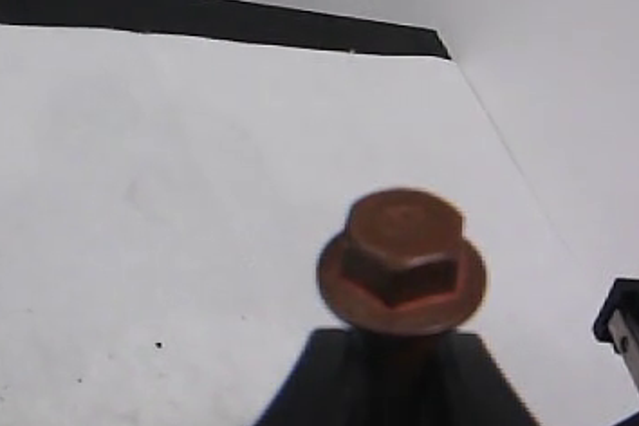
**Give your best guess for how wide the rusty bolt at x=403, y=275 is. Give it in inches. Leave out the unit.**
0.7

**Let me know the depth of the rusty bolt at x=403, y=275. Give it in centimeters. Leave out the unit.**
9.7

